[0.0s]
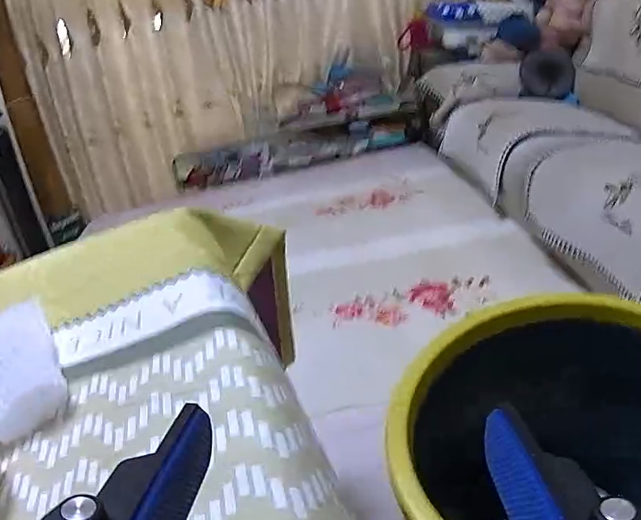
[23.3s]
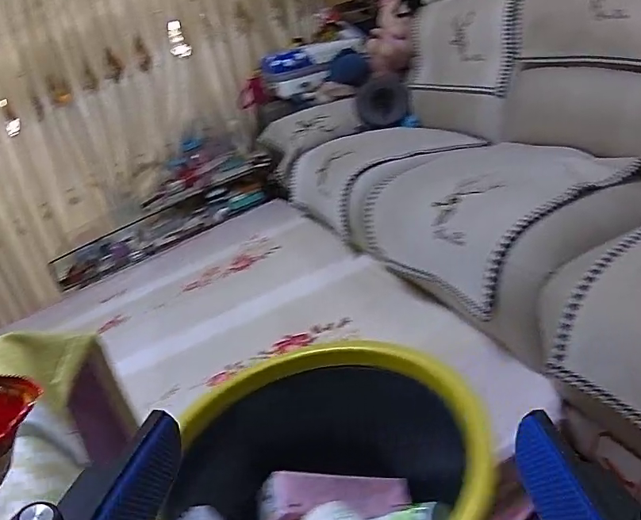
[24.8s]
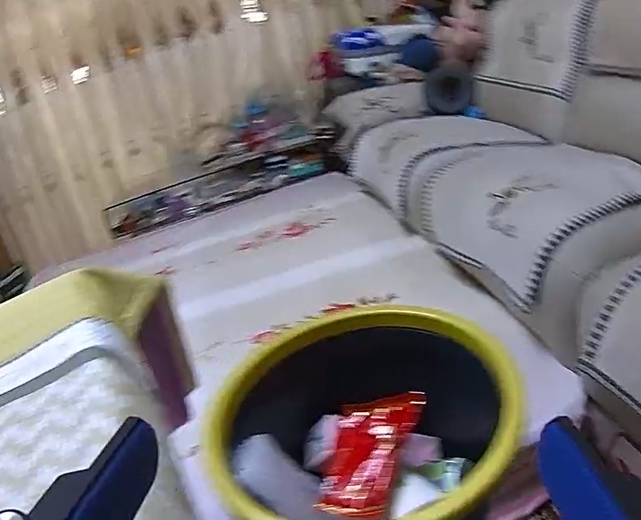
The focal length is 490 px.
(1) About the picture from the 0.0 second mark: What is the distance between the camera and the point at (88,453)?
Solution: Its depth is about 21 centimetres.
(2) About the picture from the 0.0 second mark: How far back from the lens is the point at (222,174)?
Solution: About 245 centimetres from the camera.
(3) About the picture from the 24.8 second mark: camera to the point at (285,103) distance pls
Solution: Roughly 275 centimetres.
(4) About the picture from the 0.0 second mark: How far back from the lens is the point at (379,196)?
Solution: 184 centimetres from the camera.
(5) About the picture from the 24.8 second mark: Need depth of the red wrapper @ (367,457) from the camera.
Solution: About 35 centimetres from the camera.
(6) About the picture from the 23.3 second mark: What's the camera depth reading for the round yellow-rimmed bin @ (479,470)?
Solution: It's 23 centimetres away.
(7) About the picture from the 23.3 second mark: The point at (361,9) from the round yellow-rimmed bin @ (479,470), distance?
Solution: Best guess: 245 centimetres.
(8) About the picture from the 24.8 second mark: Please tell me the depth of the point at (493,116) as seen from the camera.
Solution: Approximately 185 centimetres.
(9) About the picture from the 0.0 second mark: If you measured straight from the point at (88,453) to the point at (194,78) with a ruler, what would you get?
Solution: About 271 centimetres apart.
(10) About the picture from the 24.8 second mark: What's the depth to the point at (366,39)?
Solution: I'd say 212 centimetres.
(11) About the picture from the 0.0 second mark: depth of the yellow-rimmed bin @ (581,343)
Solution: Roughly 31 centimetres.
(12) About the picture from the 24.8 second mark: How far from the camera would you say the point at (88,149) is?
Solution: The camera is 260 centimetres from the point at (88,149).
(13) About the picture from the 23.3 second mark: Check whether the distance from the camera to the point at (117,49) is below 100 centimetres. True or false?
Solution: false
